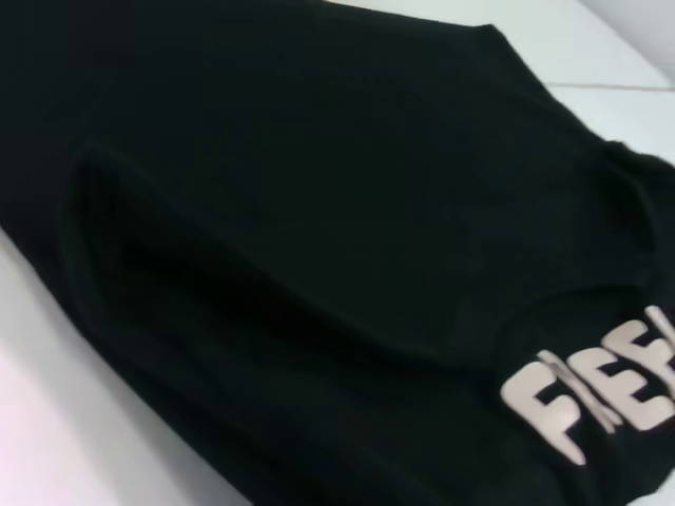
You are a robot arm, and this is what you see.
Query: Looking at this photo, what's the depth of point (319, 45) in cm? Number only.
Result: 46.8
Query: Is point (90, 44) less than 50 cm out from the lens? Yes or no?
Result: Yes.
Query: nearer the camera? point (160, 364) or point (456, 226)
Result: point (160, 364)
Query: quick q: point (173, 369) under 10 cm from the cam? Yes or no?
Result: No.
Query: Pick the nearer of point (240, 444) and point (393, 224).
Result: point (240, 444)
Query: I'd like to know the distance between point (456, 226) and point (240, 444). Give it in cm. Number only.
Result: 20.7
